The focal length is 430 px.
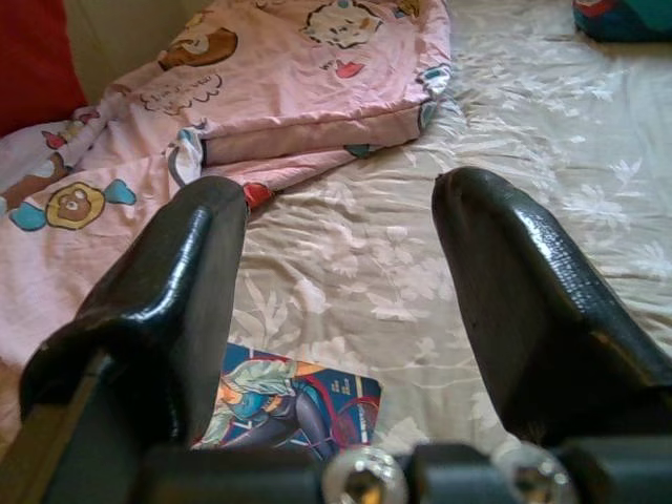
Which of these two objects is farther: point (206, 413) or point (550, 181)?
point (550, 181)

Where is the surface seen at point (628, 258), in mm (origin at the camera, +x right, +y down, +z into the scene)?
(362, 14, 522)

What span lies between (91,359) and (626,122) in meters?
0.868

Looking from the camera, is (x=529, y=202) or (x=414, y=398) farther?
(x=414, y=398)

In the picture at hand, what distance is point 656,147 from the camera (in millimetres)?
664

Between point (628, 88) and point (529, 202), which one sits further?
point (628, 88)

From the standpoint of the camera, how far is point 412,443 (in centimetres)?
39.0

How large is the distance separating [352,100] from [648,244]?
489mm

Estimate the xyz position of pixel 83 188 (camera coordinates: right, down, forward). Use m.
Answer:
(-0.323, -0.076, 0.552)

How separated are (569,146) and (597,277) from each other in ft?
2.373

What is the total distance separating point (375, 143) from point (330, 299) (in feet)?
0.970

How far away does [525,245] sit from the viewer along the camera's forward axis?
0.211 feet

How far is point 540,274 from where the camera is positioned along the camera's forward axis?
6.1cm

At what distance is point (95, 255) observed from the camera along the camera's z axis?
1.638 feet

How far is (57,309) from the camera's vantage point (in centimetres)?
45.5

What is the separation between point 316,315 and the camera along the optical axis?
1.587ft

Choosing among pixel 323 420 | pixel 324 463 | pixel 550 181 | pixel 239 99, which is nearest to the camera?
pixel 324 463

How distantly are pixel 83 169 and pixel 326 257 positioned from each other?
0.400 m

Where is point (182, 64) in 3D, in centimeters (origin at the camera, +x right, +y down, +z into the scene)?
(-31.0, -37.4, 87.5)

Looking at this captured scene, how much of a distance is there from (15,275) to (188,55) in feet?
2.001

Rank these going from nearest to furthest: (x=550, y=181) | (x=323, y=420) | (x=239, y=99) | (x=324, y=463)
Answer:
1. (x=324, y=463)
2. (x=323, y=420)
3. (x=550, y=181)
4. (x=239, y=99)

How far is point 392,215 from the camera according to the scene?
593 mm

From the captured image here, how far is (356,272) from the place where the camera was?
0.525m
